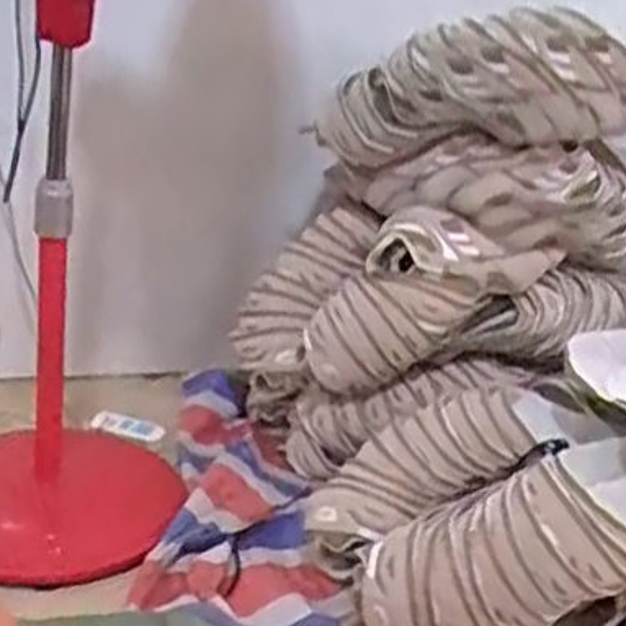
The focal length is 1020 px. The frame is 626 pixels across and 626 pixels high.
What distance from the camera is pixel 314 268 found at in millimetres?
1860

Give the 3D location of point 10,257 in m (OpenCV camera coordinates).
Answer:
(-0.590, -0.109, 1.982)

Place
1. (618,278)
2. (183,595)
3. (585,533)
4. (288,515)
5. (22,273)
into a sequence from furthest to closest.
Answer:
(22,273), (618,278), (288,515), (183,595), (585,533)

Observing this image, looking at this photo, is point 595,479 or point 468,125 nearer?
point 595,479

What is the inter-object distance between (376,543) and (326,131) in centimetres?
73.4

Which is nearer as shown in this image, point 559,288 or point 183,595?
point 183,595

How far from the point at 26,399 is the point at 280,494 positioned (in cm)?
65.3

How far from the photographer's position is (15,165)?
1.514 metres

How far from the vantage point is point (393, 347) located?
1.603 m

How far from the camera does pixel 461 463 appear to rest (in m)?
1.384

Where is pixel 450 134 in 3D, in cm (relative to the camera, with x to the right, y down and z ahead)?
(20.6, -26.7, 157.4)

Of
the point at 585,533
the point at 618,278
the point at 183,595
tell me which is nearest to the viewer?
the point at 585,533

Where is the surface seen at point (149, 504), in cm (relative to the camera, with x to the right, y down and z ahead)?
(-30.7, 35.9, 188.8)

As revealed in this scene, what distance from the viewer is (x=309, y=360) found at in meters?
1.595

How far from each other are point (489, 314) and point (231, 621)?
68.3 cm

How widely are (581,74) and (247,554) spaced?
87.5cm

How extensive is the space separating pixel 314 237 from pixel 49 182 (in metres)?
0.582

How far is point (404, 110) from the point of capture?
168.1 centimetres

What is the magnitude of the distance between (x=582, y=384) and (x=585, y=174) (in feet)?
1.328

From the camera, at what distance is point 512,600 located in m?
1.223

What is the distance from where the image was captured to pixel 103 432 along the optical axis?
70.37 inches

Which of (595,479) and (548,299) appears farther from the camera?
(548,299)

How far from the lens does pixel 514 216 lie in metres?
1.667
